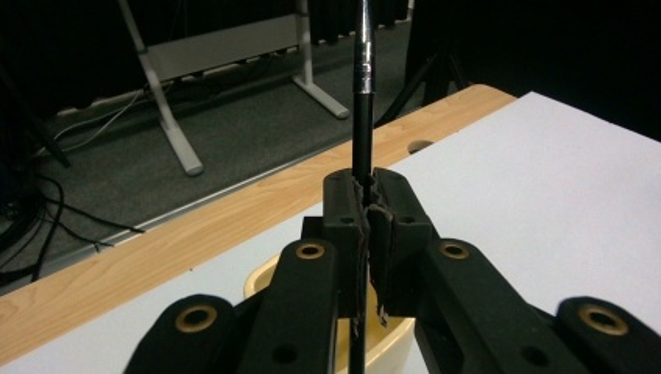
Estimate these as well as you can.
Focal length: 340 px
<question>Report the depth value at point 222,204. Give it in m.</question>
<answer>Approximately 0.43 m</answer>
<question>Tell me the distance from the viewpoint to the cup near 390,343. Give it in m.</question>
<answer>Approximately 0.17 m</answer>
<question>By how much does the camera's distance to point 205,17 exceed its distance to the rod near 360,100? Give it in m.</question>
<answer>Approximately 1.56 m</answer>
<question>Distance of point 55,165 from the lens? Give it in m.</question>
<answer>Approximately 1.47 m</answer>
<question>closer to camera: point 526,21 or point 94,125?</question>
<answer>Point 526,21</answer>
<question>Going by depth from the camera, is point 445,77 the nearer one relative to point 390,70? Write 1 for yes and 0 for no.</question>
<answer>1</answer>
